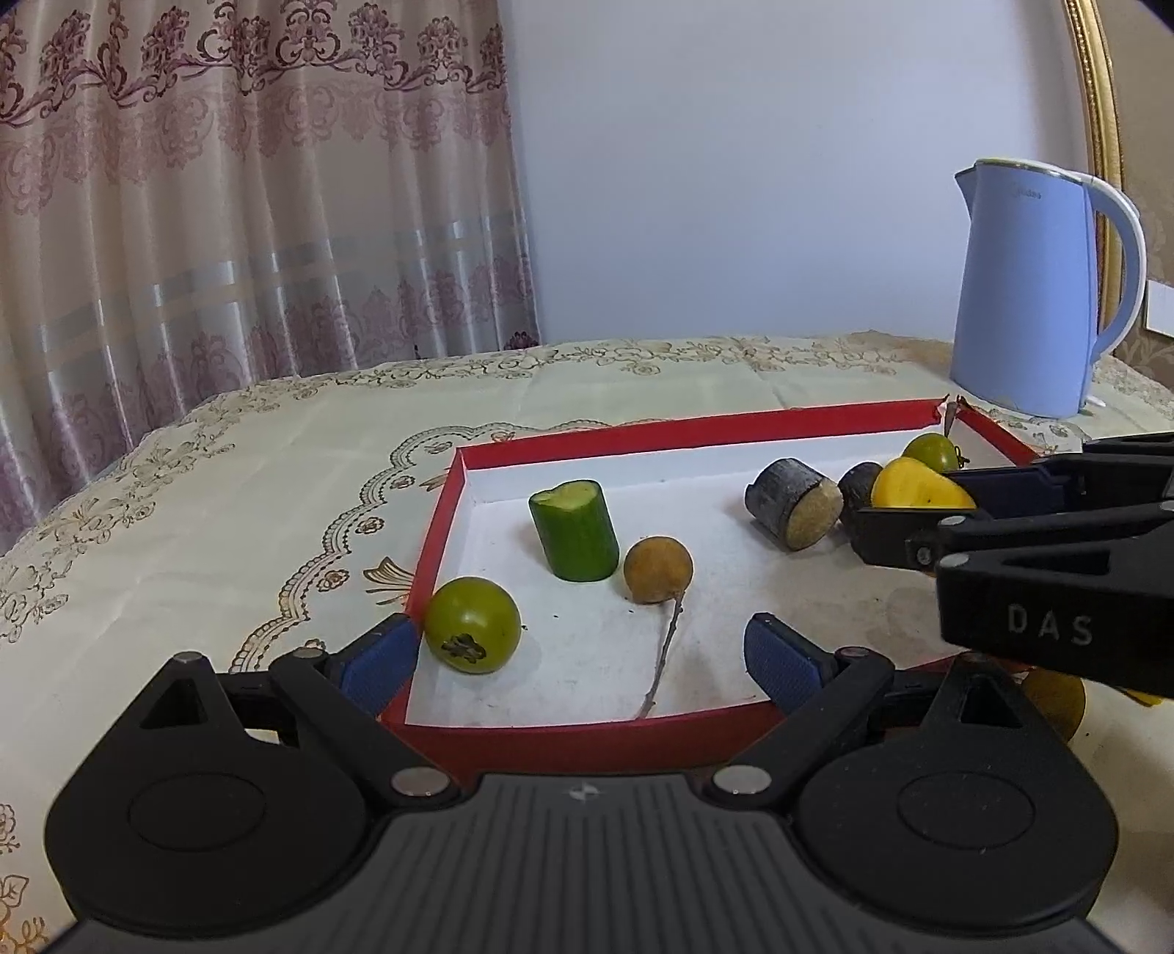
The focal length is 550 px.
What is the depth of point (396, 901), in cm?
3.9
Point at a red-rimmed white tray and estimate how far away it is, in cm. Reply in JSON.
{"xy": [560, 707], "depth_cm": 17.8}
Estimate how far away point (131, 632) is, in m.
0.216
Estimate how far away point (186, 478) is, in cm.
38.9
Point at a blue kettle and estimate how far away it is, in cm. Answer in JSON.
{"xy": [1029, 343], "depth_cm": 35.2}
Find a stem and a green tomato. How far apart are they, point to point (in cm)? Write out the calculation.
Stem: at (650, 700), depth ≈ 17.7 cm
Green tomato: at (470, 621), depth ≈ 17.9 cm
Offset in the image plane ≈ 6.7 cm
Depth offset = 17.9 − 17.7 = 0.2 cm
Distance = √(offset in the image plane² + depth offset²) = √(6.7² + 0.2²) = 6.7 cm
